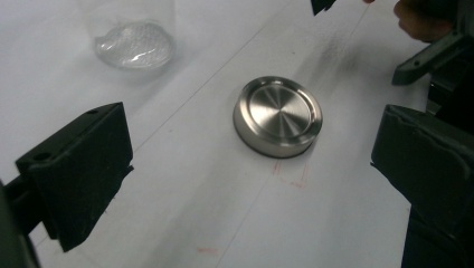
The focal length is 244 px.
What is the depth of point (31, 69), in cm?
19.8
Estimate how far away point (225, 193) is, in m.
0.172
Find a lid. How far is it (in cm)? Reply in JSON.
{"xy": [277, 116], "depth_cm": 19.4}
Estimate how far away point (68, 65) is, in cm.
20.7
